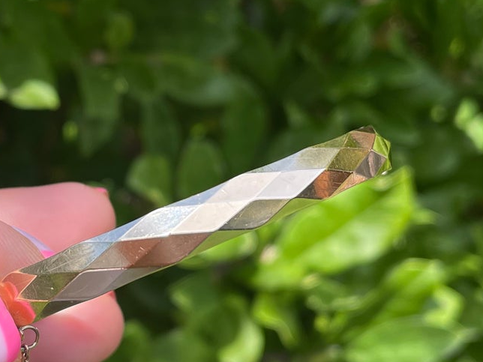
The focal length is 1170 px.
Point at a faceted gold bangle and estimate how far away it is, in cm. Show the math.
Position in the image: (192, 224)
Endpoints: (7, 302), (385, 143)
Apparent span = √((385 − 7)² + (302 − 143)²) = 410 px
True span ≈ 5.1 cm
Depth = focal length × true span / apparent span = 1170 × 5.1 / 410 = 14.6 cm
